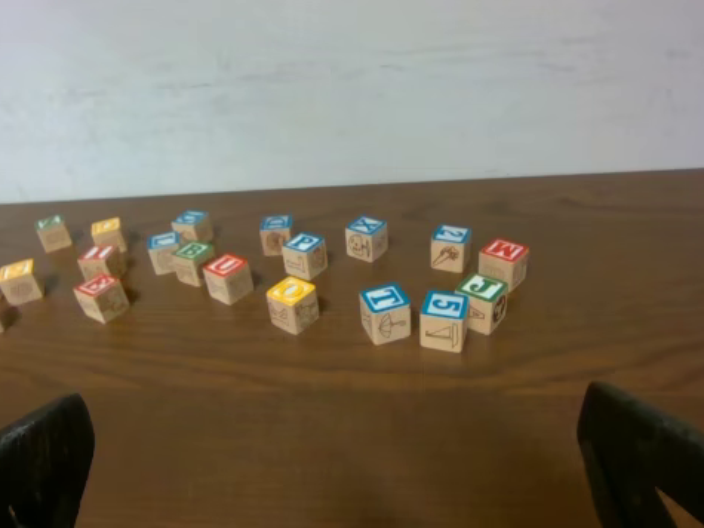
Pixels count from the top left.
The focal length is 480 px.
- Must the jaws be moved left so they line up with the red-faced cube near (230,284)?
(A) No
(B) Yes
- B
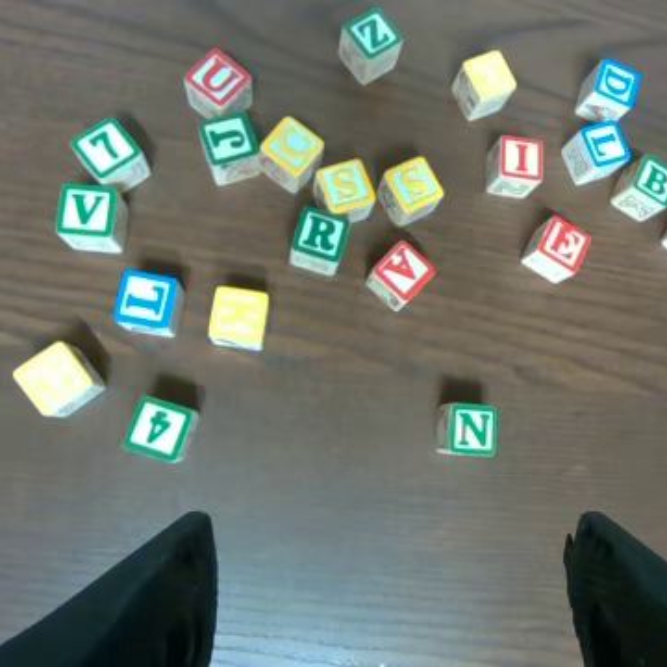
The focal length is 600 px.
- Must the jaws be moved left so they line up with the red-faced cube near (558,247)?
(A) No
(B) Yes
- A
